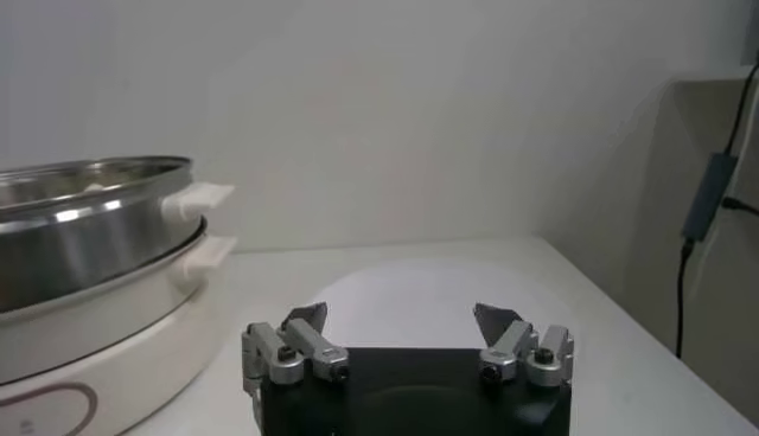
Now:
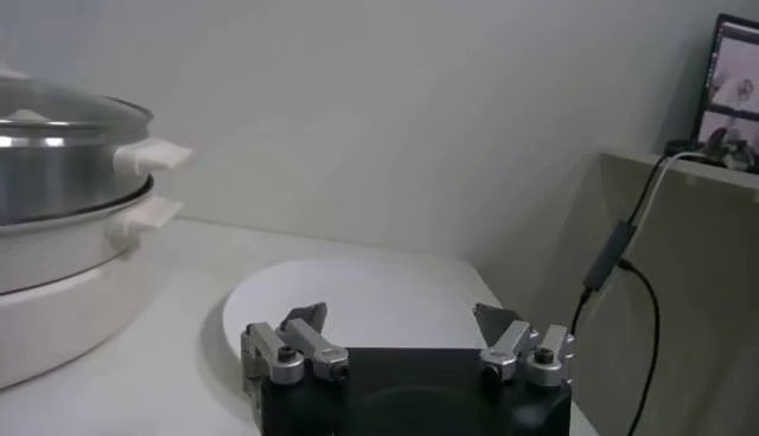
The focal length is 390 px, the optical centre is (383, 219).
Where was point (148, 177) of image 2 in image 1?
[201, 219]
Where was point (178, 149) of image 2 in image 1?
[219, 188]
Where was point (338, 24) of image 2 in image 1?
[352, 27]
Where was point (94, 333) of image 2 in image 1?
[183, 374]
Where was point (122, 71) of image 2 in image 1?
[171, 128]
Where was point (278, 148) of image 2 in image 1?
[322, 164]
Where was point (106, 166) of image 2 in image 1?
[156, 218]
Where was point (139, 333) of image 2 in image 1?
[224, 367]
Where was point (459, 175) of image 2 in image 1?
[511, 148]
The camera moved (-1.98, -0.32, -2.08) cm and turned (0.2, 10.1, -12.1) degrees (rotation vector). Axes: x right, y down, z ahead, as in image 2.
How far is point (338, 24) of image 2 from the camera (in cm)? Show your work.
In image 1: (352, 27)
Lens distortion: small
With the camera's turn undone = (352, 27) rotated by (-0.2, -10.1, 12.1) degrees = (324, 15)
Disparity in x = 324 - 338 = -14 px
Pixels from centre = 324 - 383 = -59 px
Depth = (focal length * move right - pixels from centre * move ahead) / disparity = (390 * (-1.98) - (-59) * (-2.08)) / (-14) = (-772.2 - 122.72) / (-14) = -894.92 / (-14) = 63.9 cm
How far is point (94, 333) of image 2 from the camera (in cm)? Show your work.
In image 1: (183, 374)
Lens distortion: small
With the camera's turn undone = (183, 374) rotated by (-0.2, -10.1, 12.1) degrees = (53, 336)
Disparity in x = 53 - 94 = -41 px
Pixels from centre = 53 - 383 = -330 px
Depth = (focal length * move right - pixels from centre * move ahead) / disparity = (390 * (-1.98) - (-330) * (-2.08)) / (-41) = (-772.2 - 686.4) / (-41) = -1458.6 / (-41) = 35.6 cm
